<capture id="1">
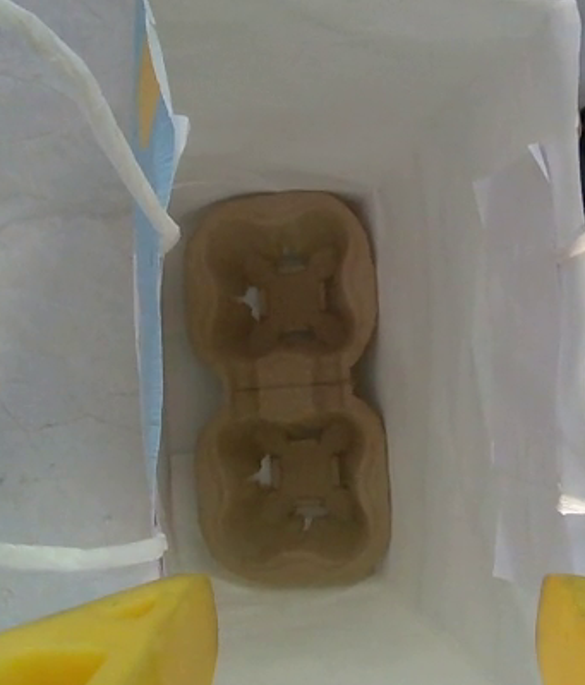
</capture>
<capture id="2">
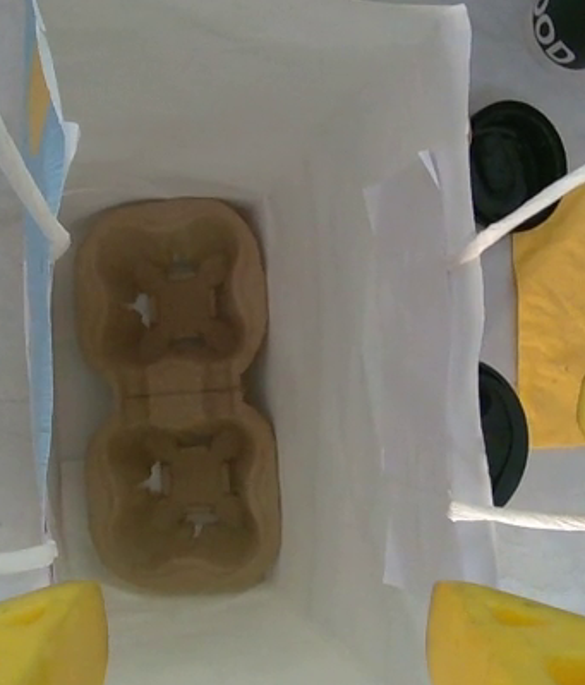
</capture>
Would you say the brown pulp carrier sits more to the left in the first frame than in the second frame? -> No
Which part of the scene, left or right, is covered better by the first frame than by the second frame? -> Left
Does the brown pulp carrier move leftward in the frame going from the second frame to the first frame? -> No
